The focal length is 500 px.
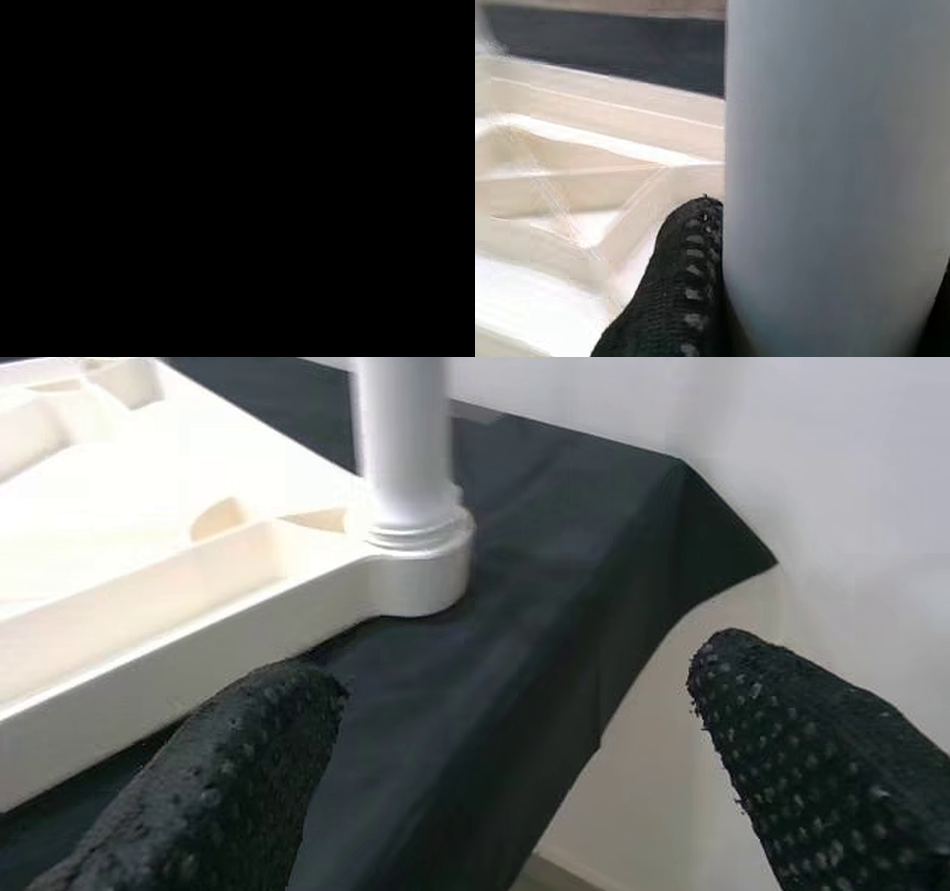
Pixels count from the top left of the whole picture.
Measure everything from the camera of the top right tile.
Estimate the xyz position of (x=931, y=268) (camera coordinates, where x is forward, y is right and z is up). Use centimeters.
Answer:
(6.0, 2.8, -1.1)

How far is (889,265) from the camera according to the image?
5.7 cm

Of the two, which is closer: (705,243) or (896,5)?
(896,5)

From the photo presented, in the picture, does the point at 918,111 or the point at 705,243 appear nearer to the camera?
the point at 918,111

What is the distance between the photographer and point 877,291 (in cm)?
5.9

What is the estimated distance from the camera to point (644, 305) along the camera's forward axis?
0.064 metres

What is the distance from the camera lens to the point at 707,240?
3.00 inches

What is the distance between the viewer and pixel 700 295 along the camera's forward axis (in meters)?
0.066

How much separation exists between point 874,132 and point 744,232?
0.021 metres

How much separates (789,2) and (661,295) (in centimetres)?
3.9

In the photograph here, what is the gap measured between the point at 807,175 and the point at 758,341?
0.027 metres

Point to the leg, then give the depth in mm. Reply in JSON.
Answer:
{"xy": [863, 154], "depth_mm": 52}

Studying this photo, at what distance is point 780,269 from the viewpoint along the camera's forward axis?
61 mm

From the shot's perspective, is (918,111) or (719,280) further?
(719,280)

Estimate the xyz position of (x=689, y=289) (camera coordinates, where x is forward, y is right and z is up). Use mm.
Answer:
(66, -3, -15)

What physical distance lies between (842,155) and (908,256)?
0.016 m

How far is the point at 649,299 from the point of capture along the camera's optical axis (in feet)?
0.212

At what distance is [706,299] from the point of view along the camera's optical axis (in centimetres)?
6.6
